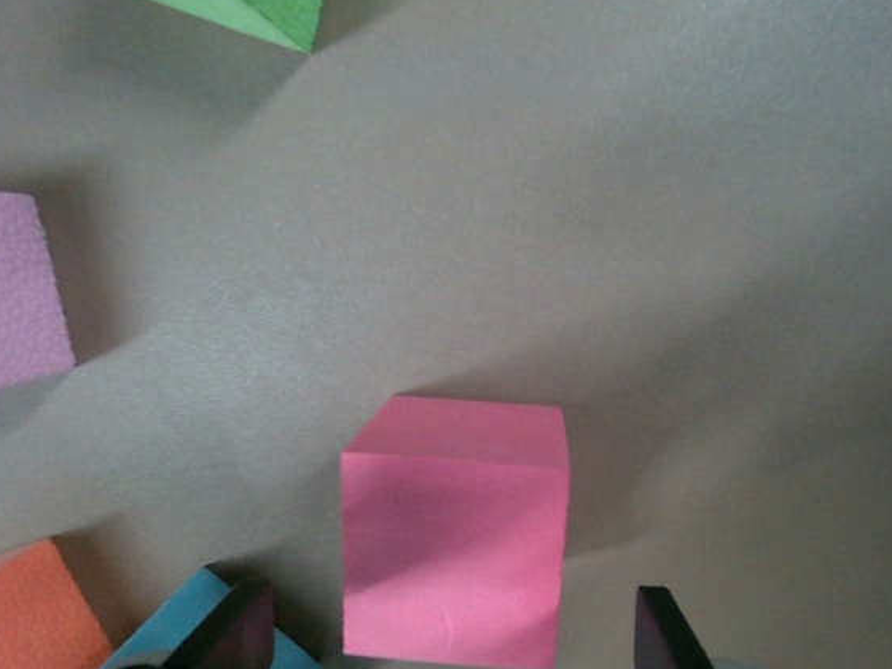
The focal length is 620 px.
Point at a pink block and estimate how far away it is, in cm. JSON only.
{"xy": [454, 483], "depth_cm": 16.0}
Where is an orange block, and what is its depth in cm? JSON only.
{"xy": [45, 642], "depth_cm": 22.7}
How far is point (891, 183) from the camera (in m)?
0.190
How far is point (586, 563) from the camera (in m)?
0.227
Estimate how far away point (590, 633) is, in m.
0.233
